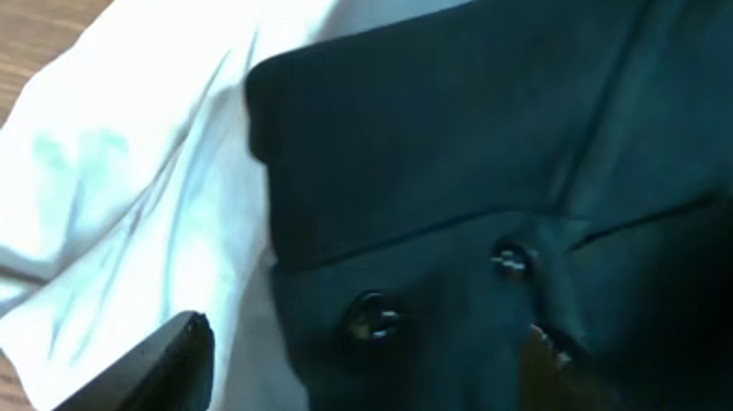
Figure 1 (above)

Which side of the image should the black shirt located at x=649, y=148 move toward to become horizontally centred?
left
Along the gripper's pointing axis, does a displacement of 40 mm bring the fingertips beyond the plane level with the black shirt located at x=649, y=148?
no
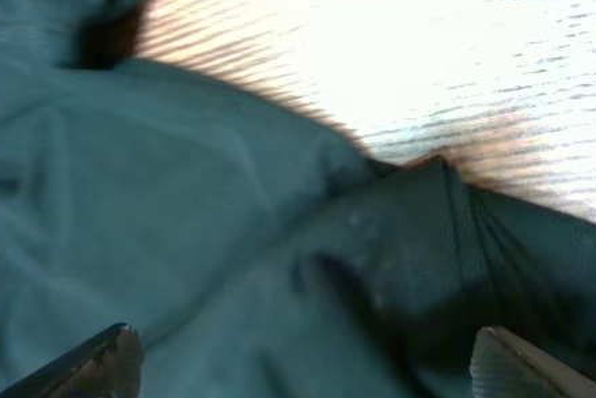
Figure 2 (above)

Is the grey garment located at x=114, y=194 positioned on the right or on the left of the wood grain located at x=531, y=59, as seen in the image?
left
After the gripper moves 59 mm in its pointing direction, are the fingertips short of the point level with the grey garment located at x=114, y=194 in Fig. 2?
yes
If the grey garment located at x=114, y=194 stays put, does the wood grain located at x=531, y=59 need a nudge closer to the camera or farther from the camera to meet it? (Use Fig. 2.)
farther
